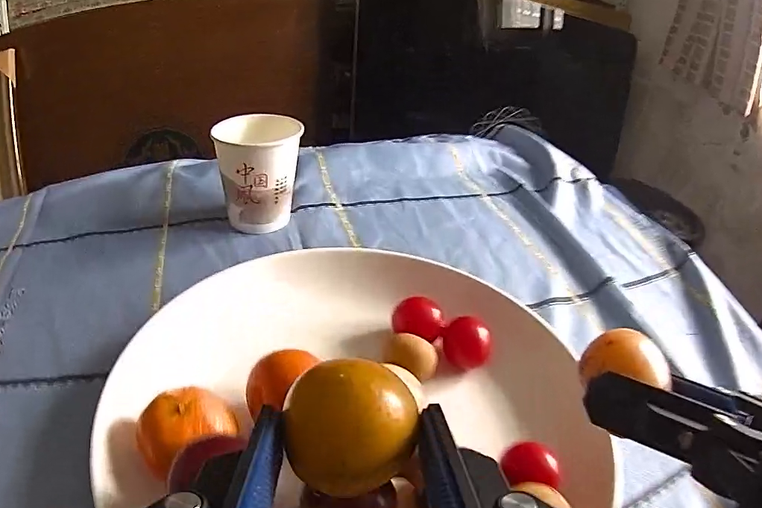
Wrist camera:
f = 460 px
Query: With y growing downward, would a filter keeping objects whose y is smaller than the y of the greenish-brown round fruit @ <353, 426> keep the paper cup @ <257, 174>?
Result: yes
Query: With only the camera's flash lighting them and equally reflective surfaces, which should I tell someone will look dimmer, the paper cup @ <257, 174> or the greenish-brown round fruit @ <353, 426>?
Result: the paper cup
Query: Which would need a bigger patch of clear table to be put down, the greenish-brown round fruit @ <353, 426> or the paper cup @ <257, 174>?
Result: the paper cup
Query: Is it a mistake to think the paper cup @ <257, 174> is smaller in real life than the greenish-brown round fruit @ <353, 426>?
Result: yes
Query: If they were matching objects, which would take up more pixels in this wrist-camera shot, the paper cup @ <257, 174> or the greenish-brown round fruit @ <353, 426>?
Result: the greenish-brown round fruit
